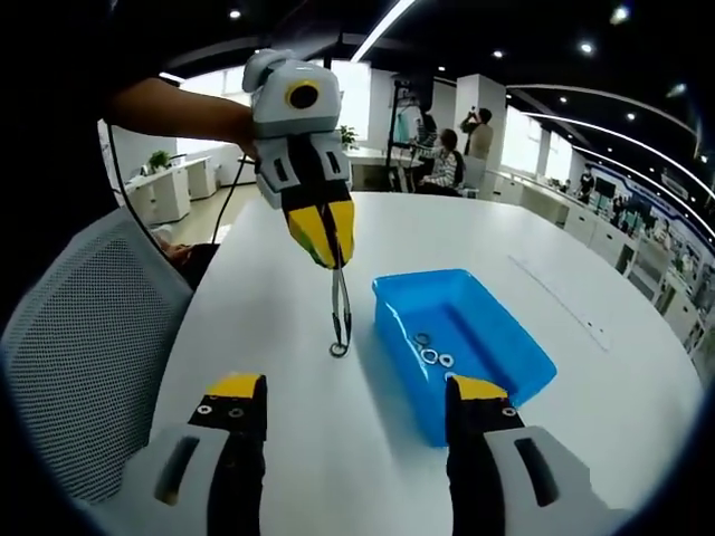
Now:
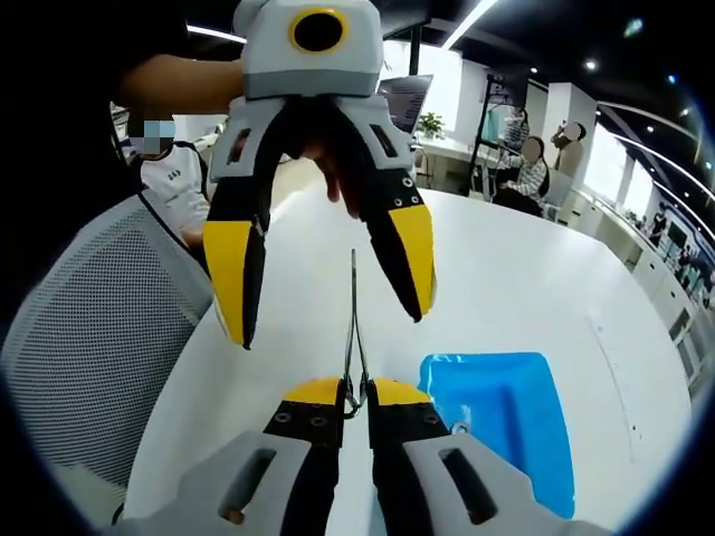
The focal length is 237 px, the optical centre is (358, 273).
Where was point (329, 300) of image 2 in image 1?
[290, 276]
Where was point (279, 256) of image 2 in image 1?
[240, 256]
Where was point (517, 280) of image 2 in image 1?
[438, 241]
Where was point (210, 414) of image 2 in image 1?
[217, 378]
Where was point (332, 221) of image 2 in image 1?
[275, 226]
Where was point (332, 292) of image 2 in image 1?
[291, 271]
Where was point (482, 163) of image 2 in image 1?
[396, 164]
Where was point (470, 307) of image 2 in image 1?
[403, 262]
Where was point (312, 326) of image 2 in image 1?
[283, 295]
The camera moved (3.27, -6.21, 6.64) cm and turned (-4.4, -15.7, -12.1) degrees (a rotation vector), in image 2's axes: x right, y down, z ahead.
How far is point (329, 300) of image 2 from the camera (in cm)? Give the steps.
Same point in image 1: (290, 276)
Lens distortion: small
Corrected for the turn = (290, 276) rotated by (4.4, 15.7, 12.1) degrees = (359, 251)
Disparity in y = 251 - 300 = -49 px
Pixels from centre = 251 - 273 = -22 px
Depth = (focal length * move down - pixels from centre * move ahead) / disparity = (237 * (-6.21) - (-22) * 6.64) / (-49) = (-1471.77 - (-146.08)) / (-49) = -1325.69 / (-49) = 27.1 cm
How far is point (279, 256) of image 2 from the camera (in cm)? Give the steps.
Same point in image 1: (240, 256)
Lens distortion: too large to triangulate
Depth by eye ~ 32.7 cm
